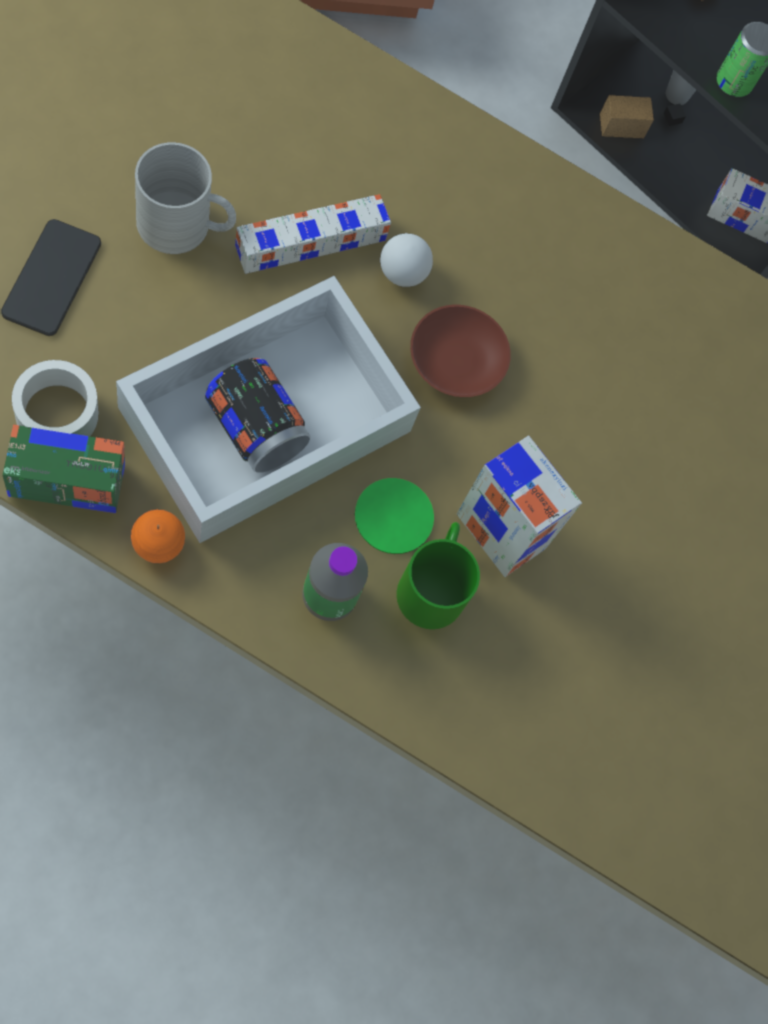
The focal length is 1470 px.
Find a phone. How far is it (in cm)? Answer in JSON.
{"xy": [51, 277], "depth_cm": 182.4}
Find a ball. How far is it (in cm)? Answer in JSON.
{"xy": [406, 260], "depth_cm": 184.4}
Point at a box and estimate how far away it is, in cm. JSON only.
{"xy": [64, 468], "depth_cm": 167.7}
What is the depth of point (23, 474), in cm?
166.8
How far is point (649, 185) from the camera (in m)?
2.82
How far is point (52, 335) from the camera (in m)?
1.80
